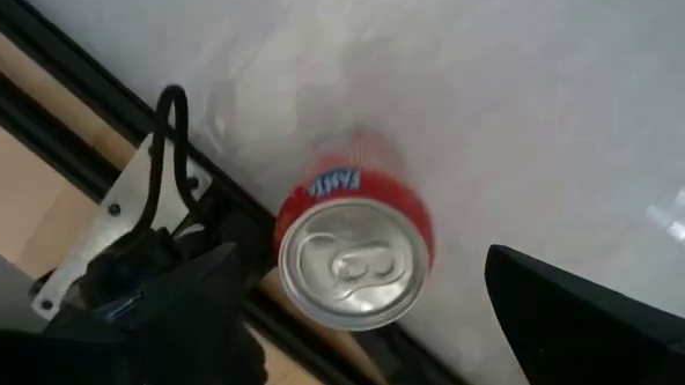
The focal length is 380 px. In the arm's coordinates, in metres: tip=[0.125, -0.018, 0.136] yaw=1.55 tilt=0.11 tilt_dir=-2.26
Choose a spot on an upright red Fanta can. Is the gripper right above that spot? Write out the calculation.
Upright red Fanta can: at (355, 258)
Going straight down, the gripper lands at: (352, 225)
Gap right in the picture ≈ 0.001 m
Gap up in the picture ≈ -0.013 m
Picture right, in the arm's axes = (cos(yaw), sin(yaw)) = (cos(1.55), sin(1.55)) = (0.021, 1.000)
Picture up, in the arm's axes = (-sin(yaw), cos(yaw)) = (-1.000, 0.021)
Move = gap right × picture right + gap up × picture up = 0.001 × (0.021, 1.000) + (-0.013) × (-1.000, 0.021) = (0.013, 0.001) m
New position = tip + move = (0.125, -0.018) + (0.013, 0.001) = (0.138, -0.017) m
Length of the move = √(0.013² + 0.001²) = 0.013 m
Lined up (within 0.02 m)? 0.013 < 0.02, so yes
